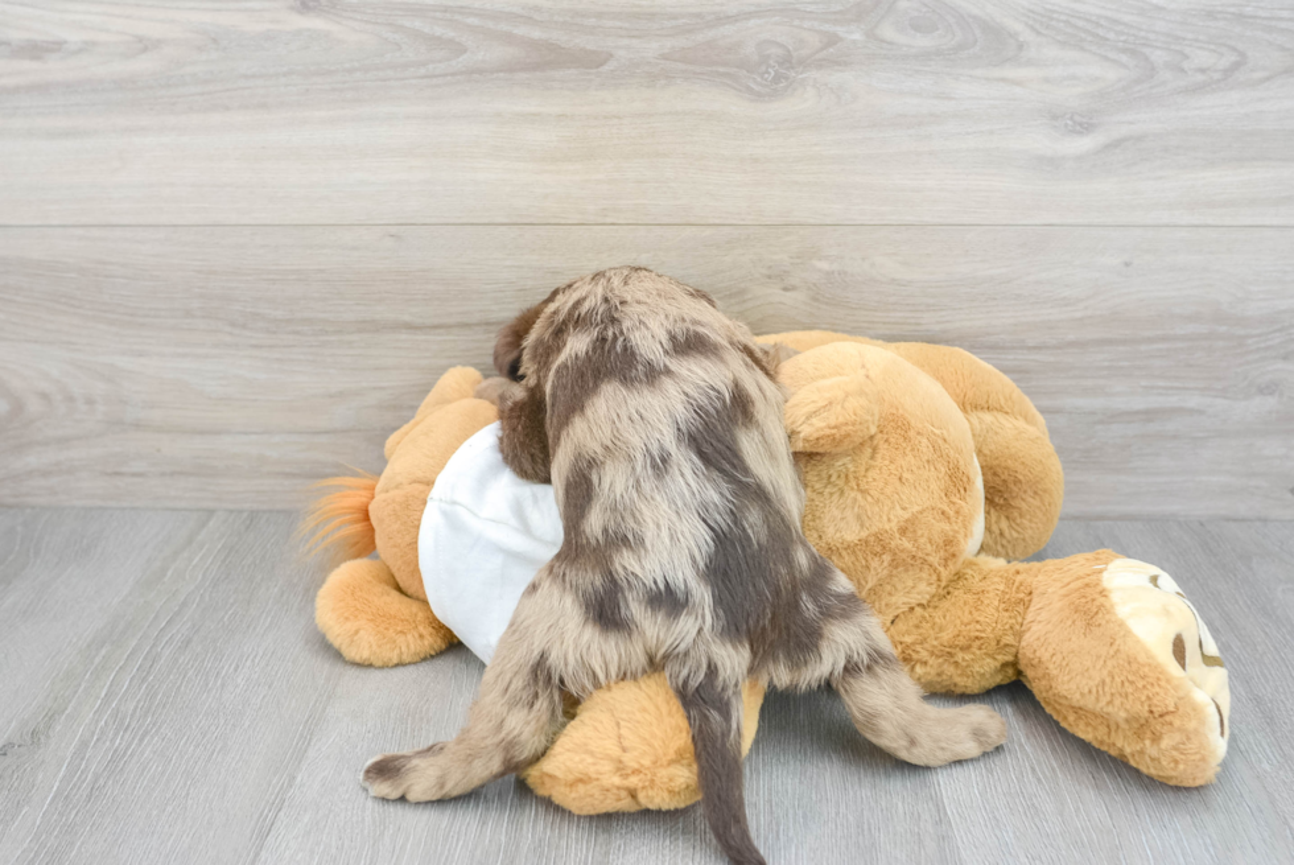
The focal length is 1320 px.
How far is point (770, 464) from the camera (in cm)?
69.1
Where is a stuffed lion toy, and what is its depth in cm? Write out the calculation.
Position in the image: (873, 510)
Edges: (305, 523), (1183, 596)
Apparent size = sqrt((1183 - 305)^2 + (596 - 523)^2) = 881 px
Real size: about 50.0 cm
Depth = focal length * real size / apparent size = 1320 * 50.0 / 881 = 74.9 cm
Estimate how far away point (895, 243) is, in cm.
87.2
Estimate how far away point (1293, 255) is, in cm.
87.0
